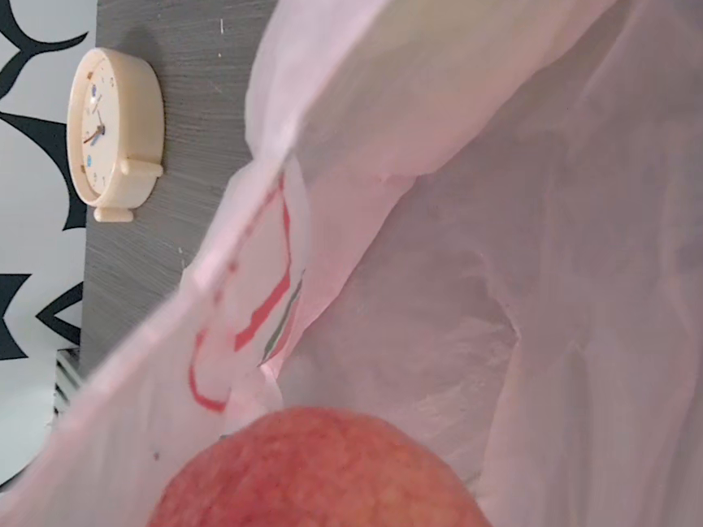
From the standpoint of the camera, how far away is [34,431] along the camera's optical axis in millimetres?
654

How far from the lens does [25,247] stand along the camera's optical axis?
0.612 metres

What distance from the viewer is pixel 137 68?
0.457 meters

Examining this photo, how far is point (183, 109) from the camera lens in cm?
43.3

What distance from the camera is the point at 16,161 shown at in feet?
1.940

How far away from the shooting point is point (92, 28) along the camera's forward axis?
0.620m

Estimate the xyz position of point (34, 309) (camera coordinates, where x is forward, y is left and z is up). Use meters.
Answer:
(0.630, 0.378, -0.052)

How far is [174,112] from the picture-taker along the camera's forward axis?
17.36 inches

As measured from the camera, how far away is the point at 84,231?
2.145 feet

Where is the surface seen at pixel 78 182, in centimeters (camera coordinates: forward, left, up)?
(50.3, 25.6, 7.0)

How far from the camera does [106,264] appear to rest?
1.823 ft
